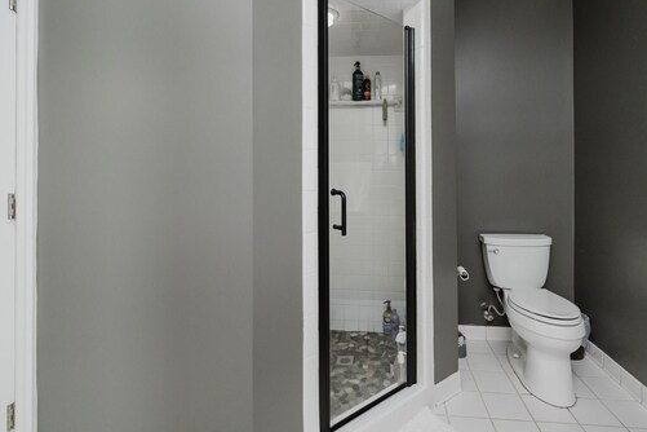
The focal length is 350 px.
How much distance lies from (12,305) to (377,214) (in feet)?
5.40

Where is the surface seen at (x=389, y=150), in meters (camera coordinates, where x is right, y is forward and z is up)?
(0.38, 1.97, 0.37)

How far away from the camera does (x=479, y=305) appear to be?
2.52 metres

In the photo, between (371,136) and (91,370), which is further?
(371,136)

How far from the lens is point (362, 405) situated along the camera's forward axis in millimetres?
1672

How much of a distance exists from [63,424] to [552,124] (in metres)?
3.08

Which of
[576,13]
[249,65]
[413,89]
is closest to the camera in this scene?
[249,65]

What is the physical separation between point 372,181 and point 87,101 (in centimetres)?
136

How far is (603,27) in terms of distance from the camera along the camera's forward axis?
2002 mm

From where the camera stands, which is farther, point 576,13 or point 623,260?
point 576,13

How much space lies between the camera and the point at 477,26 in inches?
95.2

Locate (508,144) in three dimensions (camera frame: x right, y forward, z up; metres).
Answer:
(1.34, 2.44, 0.52)

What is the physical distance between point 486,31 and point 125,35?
2294mm

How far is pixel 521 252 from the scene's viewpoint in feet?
7.41

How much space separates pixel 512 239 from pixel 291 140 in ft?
5.71

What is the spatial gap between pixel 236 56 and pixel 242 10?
147 mm

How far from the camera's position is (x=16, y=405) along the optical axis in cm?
141

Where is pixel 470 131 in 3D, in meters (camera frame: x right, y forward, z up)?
(1.08, 2.48, 0.62)

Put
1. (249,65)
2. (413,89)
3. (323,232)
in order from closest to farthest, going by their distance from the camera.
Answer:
1. (249,65)
2. (323,232)
3. (413,89)

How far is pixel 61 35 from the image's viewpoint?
132 centimetres

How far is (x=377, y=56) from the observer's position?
2026 millimetres

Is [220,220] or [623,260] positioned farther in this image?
[623,260]

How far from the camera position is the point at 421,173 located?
179cm
